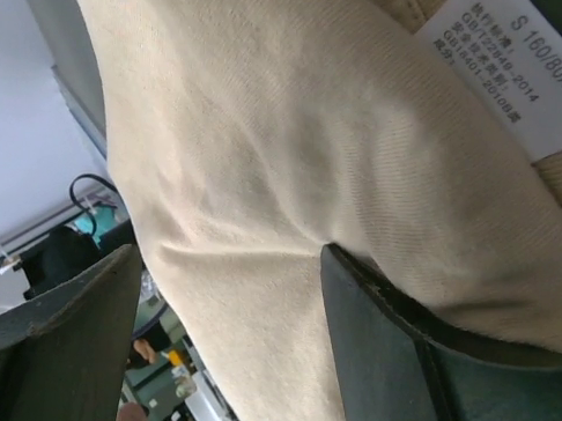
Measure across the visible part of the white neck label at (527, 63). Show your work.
Physical size: about 1.6 cm
Edges: (484, 102), (560, 35)
Apparent size = sqrt((560 - 484)^2 + (102 - 35)^2) = 101 px
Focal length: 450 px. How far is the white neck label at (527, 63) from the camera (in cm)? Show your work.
Depth = focal length * physical size / apparent size = 450 * 1.6 / 101 = 7.1 cm
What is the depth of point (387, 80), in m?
0.085
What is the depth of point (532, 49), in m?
0.069
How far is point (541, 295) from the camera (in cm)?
8.2
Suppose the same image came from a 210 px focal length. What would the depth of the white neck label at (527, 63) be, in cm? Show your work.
Depth = focal length * physical size / apparent size = 210 * 1.6 / 101 = 3.3 cm
